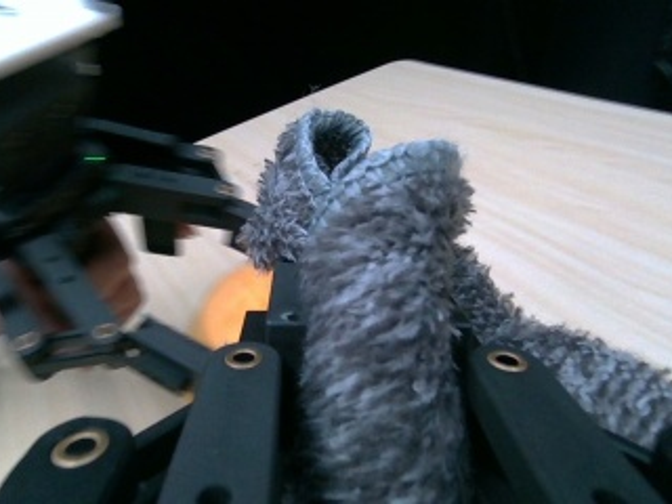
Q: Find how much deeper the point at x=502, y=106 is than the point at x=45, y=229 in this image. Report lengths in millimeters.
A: 355 mm.
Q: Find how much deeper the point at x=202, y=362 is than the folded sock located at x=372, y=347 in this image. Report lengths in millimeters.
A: 73 mm.
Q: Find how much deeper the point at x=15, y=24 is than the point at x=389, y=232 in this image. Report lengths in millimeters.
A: 64 mm.
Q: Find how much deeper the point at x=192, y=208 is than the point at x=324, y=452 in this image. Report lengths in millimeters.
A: 119 mm.
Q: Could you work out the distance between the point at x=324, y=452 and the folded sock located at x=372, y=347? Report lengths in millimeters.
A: 17 mm.
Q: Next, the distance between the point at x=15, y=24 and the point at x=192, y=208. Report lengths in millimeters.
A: 85 mm.
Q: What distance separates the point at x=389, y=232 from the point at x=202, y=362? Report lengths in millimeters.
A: 91 mm.
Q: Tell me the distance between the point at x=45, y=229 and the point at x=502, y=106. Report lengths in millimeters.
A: 484 mm.
